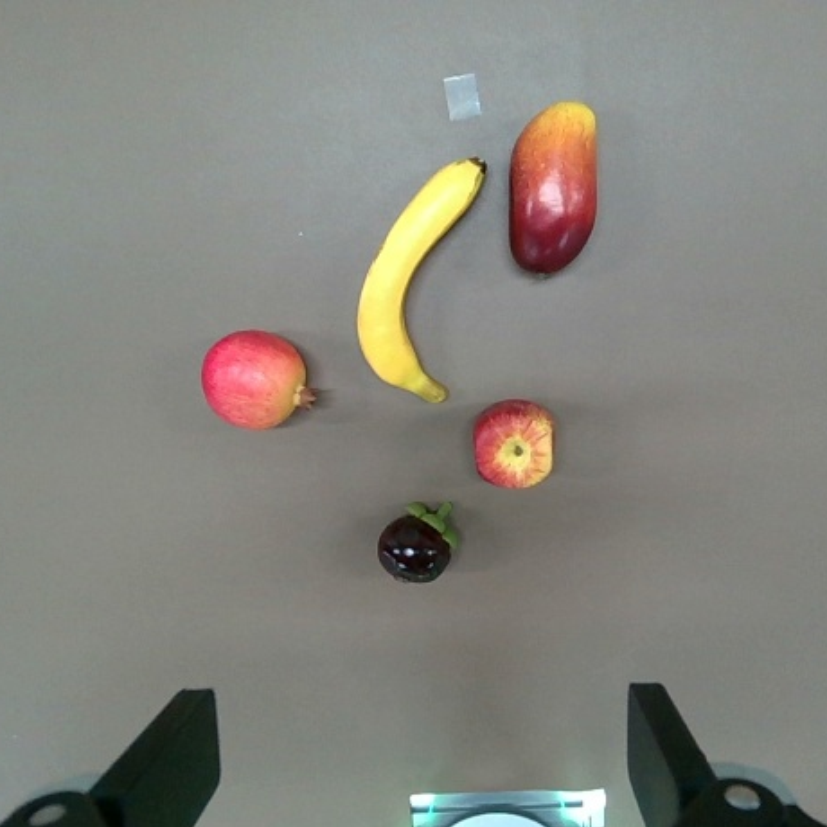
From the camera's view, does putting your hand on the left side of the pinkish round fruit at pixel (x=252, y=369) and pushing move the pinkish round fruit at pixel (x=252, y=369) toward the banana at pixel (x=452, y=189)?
yes
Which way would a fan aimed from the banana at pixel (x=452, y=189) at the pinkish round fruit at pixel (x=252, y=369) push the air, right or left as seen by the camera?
left
